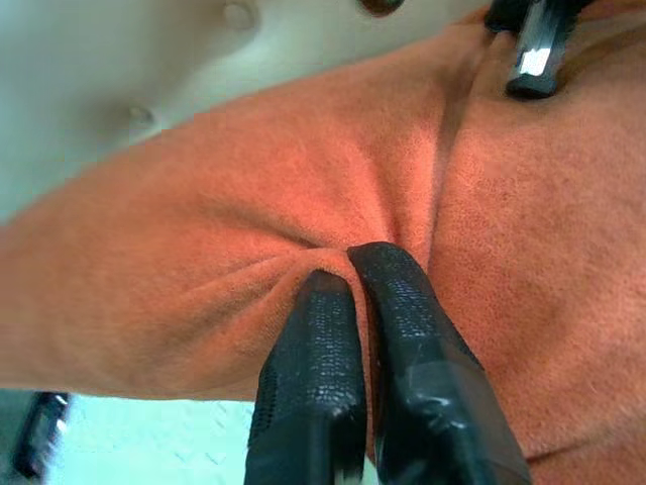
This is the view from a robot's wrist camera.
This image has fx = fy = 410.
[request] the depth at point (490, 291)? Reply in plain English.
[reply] Along the camera's viewing axis, point (490, 291) is 8.8 centimeters out.
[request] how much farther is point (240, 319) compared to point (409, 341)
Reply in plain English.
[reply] How much farther point (240, 319) is than point (409, 341) from the camera: 3.7 centimeters.
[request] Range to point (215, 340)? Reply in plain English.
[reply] The camera's distance to point (215, 340) comes out to 10.5 centimeters.
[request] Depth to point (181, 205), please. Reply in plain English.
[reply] Relative to the camera, point (181, 205) sits at a depth of 12.8 centimeters.
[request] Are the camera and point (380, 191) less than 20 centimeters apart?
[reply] Yes
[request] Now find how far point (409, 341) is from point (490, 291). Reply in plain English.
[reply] The vector from point (490, 291) to point (409, 341) has a length of 3.3 centimeters.
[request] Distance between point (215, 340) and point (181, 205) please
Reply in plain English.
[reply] A straight line from point (215, 340) to point (181, 205) would be 4.6 centimeters long.
